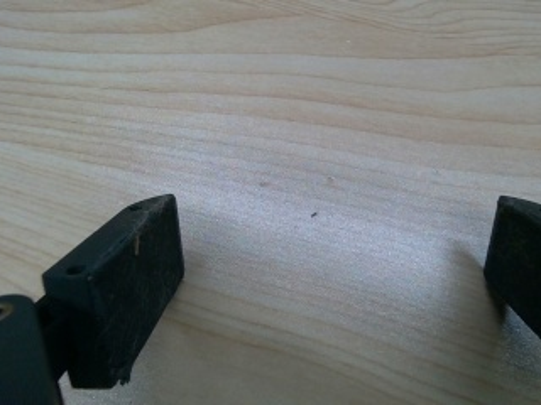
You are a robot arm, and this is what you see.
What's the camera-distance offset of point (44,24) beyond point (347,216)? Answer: ~4.7 centimetres.
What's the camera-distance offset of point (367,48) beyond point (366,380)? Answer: ~5.0 centimetres.
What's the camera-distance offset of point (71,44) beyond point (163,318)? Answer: ~5.0 centimetres.
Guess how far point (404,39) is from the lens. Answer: ~13.7 centimetres.
